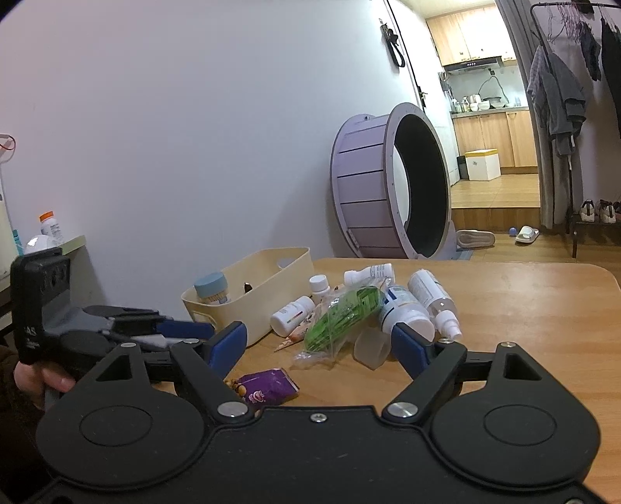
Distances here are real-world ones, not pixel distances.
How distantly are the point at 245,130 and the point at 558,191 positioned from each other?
5.803 ft

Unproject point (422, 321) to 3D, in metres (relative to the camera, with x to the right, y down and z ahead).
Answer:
(0.097, 0.059, 0.253)

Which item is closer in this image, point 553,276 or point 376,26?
point 553,276

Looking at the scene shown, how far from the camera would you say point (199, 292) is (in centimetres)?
39.7

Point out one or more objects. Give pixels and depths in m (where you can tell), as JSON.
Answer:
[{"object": "clear cap", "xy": [373, 347]}, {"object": "purple wheel", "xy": [388, 186], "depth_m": 1.043}]

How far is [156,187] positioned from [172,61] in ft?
1.580

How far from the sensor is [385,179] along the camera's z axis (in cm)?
103.9

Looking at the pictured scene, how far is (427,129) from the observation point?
139.3 cm

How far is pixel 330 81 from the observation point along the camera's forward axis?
1.357 metres

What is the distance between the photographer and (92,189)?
0.648 metres

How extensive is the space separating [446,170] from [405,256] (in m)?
0.767

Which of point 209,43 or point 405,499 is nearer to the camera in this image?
point 405,499

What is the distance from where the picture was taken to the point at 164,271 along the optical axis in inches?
33.27

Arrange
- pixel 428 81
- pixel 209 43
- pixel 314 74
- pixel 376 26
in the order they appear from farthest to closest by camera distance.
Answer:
pixel 428 81, pixel 376 26, pixel 314 74, pixel 209 43

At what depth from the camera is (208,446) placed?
43 mm

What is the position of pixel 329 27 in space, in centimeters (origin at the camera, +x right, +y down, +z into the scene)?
(6.7, -137.1, 132.4)

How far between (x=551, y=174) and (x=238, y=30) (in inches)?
73.84

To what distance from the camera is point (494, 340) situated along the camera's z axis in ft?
0.813
